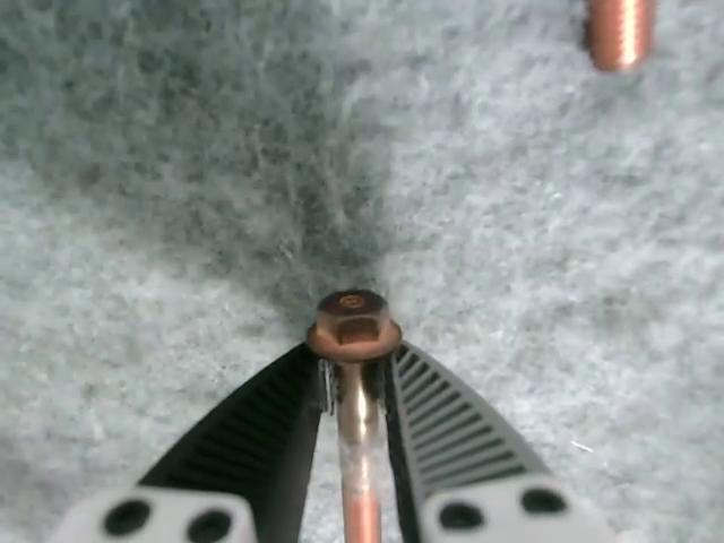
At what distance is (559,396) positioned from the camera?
0.136m

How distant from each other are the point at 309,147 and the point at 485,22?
3.9 cm

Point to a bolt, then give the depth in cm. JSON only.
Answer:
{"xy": [354, 328], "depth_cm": 11.1}

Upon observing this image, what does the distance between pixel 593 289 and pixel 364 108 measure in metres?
0.065

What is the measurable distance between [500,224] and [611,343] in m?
0.045

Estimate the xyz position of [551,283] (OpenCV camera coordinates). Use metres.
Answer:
(0.043, 0.003, 0.115)

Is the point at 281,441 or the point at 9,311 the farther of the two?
the point at 9,311

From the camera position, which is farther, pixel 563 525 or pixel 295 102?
pixel 295 102

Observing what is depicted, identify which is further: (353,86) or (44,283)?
(44,283)

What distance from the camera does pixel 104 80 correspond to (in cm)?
9.6

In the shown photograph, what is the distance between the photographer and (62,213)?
0.114m

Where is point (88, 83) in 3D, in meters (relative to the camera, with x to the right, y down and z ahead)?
(-0.052, -0.035, 0.097)

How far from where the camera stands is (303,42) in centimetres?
9.0

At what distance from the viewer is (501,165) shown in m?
0.100

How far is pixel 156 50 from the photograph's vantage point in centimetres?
9.2

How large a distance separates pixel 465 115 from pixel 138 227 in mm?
75

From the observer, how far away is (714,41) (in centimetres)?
8.5

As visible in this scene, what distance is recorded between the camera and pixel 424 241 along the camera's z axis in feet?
0.366
